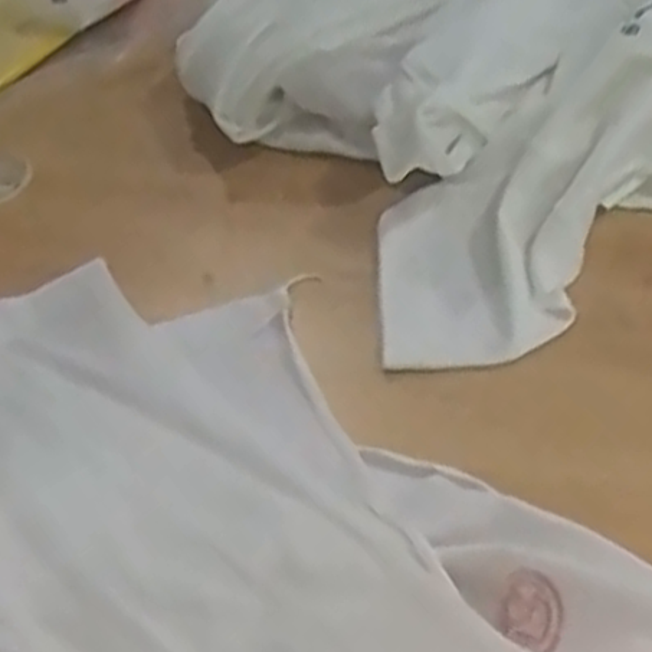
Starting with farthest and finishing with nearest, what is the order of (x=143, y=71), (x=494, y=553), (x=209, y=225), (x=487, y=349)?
(x=143, y=71) → (x=209, y=225) → (x=487, y=349) → (x=494, y=553)

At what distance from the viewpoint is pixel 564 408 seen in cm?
52.9

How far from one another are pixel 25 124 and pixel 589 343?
0.454 meters

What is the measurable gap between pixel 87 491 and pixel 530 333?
0.829ft

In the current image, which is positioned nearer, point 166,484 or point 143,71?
point 166,484

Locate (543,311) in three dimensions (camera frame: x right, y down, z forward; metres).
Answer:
(0.122, -0.008, 0.570)

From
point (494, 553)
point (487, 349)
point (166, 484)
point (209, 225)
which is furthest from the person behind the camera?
point (209, 225)

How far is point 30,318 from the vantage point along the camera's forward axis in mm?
586

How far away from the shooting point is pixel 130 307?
582 mm

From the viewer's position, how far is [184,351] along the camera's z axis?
1.853ft

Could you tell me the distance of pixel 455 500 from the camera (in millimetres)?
478

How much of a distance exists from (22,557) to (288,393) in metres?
0.157

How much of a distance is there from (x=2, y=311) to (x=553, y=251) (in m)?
0.326

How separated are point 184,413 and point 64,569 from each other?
0.103 metres

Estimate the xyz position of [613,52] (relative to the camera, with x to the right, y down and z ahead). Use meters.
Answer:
(0.171, -0.162, 0.594)

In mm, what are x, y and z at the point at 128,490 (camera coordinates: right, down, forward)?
(-97, 81, 499)

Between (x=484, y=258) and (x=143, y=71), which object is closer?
(x=484, y=258)

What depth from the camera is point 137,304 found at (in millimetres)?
593

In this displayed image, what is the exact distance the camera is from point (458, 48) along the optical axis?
2.026ft

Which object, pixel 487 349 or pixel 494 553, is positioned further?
pixel 487 349

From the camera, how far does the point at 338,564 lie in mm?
461

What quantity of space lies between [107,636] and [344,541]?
114 millimetres

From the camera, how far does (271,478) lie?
0.502 m
